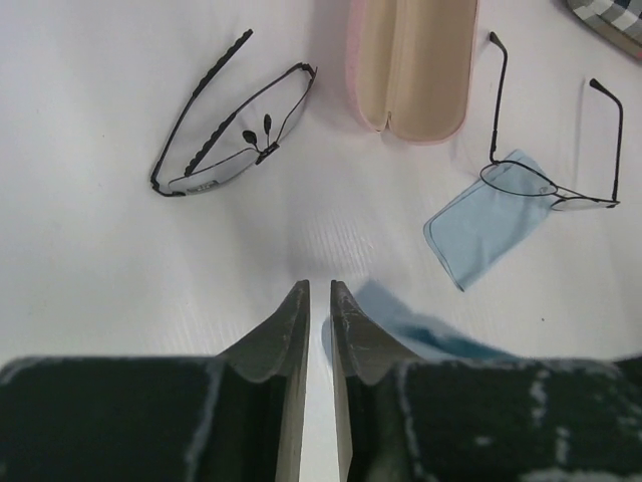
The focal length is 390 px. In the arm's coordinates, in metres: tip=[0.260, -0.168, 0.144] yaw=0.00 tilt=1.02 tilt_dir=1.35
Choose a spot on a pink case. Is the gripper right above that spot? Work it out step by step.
Pink case: at (408, 57)
Spot straight below the gripper: (259, 288)
Error right in the image ≈ 0.125 m
Error up in the image ≈ 0.192 m
Image right, in the arm's axes = (cos(yaw), sin(yaw)) = (cos(0.00), sin(0.00)) = (1.000, 0.000)
Image up, in the arm's axes = (-sin(yaw), cos(yaw)) = (0.000, 1.000)
Move = error right × image right + error up × image up = 0.125 × (1.000, 0.000) + 0.192 × (0.000, 1.000) = (0.125, 0.192) m
New position = tip + move = (0.260, -0.168) + (0.125, 0.192) = (0.385, 0.024) m
Distance to move = √(0.125² + 0.192²) = 0.229 m
Lined up (within 0.02 m)? 0.229 ≥ 0.02, so no
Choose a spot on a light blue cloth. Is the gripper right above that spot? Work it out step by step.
Light blue cloth: at (487, 221)
Spot straight below the gripper: (259, 288)
Error right in the image ≈ 0.200 m
Error up in the image ≈ 0.056 m
Image right, in the arm's axes = (cos(yaw), sin(yaw)) = (cos(0.00), sin(0.00)) = (1.000, 0.000)
Image up, in the arm's axes = (-sin(yaw), cos(yaw)) = (0.000, 1.000)
Move = error right × image right + error up × image up = 0.200 × (1.000, 0.000) + 0.056 × (0.000, 1.000) = (0.200, 0.056) m
New position = tip + move = (0.260, -0.168) + (0.200, 0.056) = (0.460, -0.112) m
Distance to move = √(0.200² + 0.056²) = 0.208 m
Lined up (within 0.02 m)? 0.208 ≥ 0.02, so no
